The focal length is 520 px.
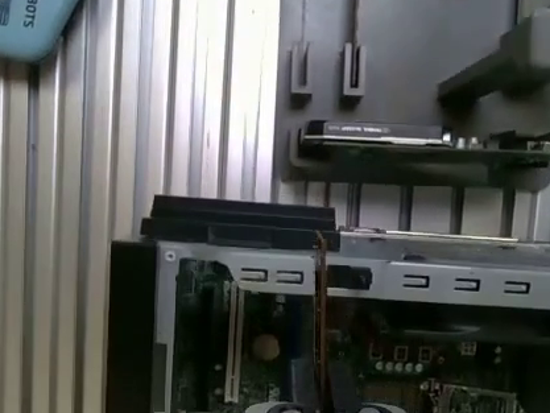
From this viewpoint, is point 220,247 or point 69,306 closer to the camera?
point 220,247

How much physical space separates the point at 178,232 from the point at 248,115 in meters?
0.176

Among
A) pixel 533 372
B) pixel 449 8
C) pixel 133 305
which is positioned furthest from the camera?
pixel 449 8

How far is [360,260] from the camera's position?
21.7 cm

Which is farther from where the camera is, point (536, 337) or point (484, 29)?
point (484, 29)

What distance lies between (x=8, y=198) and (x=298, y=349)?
239 millimetres

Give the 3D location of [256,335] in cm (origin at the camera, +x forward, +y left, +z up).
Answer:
(37.3, 1.3, -9.4)

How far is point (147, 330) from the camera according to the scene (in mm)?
219

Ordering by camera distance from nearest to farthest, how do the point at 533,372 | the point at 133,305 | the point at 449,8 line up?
the point at 133,305 → the point at 533,372 → the point at 449,8

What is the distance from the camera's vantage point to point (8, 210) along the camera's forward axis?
0.385m

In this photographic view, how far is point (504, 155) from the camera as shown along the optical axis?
31.5cm

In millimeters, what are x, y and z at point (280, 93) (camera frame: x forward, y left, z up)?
(384, -4, 82)

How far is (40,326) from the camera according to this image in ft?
1.272

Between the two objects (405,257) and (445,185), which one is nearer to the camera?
(405,257)

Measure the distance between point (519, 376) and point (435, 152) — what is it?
188 mm

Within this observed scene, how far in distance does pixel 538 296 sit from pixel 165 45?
0.973 ft

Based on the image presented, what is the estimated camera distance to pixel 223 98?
15.18 inches

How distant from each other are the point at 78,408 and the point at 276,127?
260 millimetres

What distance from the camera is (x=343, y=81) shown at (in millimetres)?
361

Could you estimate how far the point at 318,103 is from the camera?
1.248 ft

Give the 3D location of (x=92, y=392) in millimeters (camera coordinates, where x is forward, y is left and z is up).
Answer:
(390, 139, -142)

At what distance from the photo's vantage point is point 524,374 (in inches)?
14.61

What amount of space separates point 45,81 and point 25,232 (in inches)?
4.40
